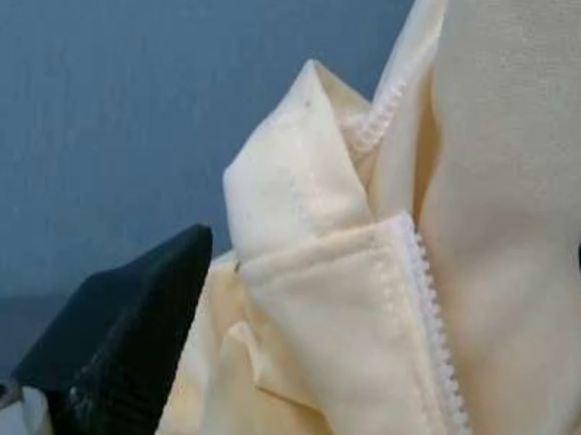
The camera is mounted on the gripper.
1. camera to the point at (74, 216) distance pls
A: 246 millimetres B: 382 millimetres C: 159 millimetres
B
2. How far away from the viewer does the point at (207, 176) sit?
A: 249 millimetres B: 388 millimetres
B
3. If I drew a straight line from the point at (220, 35) to the point at (74, 216), how long would it be?
A: 152 millimetres B: 78 millimetres
A
4. So how far away from us is the point at (134, 192) in this picture?
A: 127 millimetres B: 383 millimetres C: 221 millimetres
B
5. distance from camera to the point at (220, 35)?
A: 157 millimetres B: 757 millimetres C: 345 millimetres D: 72 millimetres
C
6. Tell me how far into the scene the point at (12, 96) sits, measured from the camera.
A: 341 millimetres B: 586 millimetres
A
7. Work out how far the point at (150, 115) is from the point at (12, 96).
A: 52 millimetres B: 136 millimetres C: 221 millimetres D: 84 millimetres
D
